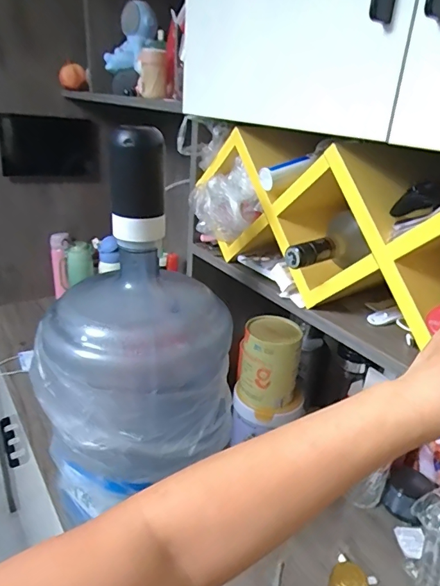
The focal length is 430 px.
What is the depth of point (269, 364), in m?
0.725
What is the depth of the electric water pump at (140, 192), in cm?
53.0
